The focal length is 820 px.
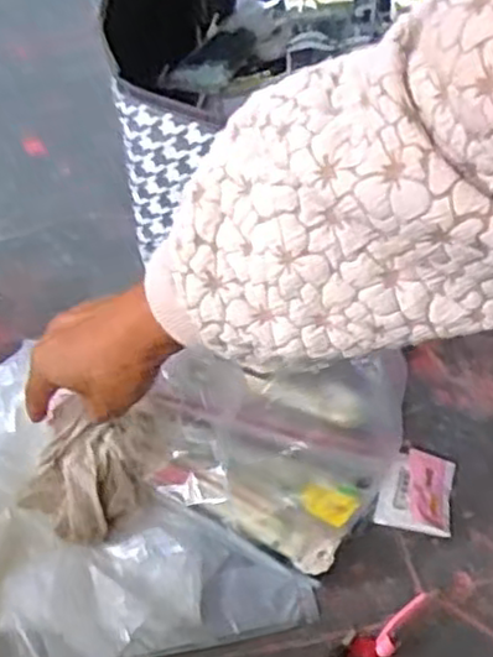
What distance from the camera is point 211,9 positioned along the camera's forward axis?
82.5 centimetres

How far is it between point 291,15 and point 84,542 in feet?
1.776

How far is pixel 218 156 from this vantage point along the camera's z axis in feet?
1.166

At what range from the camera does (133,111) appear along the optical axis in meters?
0.602

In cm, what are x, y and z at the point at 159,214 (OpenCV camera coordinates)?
(-6.6, -8.4, 65.7)

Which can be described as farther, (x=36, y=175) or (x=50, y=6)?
(x=50, y=6)

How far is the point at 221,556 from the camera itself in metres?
0.558

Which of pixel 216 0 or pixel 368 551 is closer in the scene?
pixel 368 551

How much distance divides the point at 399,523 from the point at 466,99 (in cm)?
39.0

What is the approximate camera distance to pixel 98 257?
0.758m

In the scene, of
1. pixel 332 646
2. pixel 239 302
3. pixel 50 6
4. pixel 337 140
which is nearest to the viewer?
pixel 337 140

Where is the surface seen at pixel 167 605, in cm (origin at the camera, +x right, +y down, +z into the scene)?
(-5.3, 18.8, 53.7)

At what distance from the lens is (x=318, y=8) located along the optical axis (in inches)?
32.74

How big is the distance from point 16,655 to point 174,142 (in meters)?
0.364

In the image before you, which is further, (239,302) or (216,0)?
(216,0)

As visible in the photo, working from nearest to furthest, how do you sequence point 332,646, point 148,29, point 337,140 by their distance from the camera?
1. point 337,140
2. point 332,646
3. point 148,29

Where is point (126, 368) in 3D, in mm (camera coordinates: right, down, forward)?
(-63, 23, 445)

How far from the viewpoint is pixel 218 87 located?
29.21 inches

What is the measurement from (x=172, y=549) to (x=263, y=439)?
0.325 ft

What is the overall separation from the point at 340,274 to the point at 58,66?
719mm

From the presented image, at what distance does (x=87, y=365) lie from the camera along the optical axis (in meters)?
0.461

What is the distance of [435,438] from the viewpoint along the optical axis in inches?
24.23

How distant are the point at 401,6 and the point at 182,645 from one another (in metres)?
0.613
